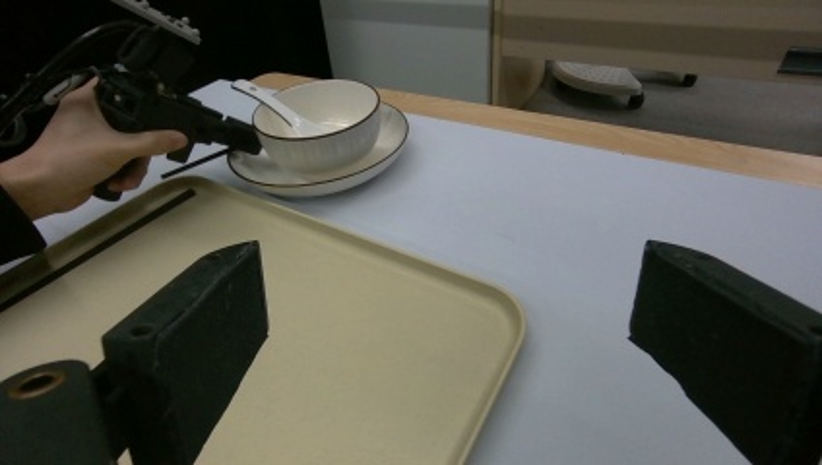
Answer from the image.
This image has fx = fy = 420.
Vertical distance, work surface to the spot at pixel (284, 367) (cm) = 0
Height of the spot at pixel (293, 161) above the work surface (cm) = 5
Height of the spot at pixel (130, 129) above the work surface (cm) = 9
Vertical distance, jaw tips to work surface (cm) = 14
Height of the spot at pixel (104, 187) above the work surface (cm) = 5
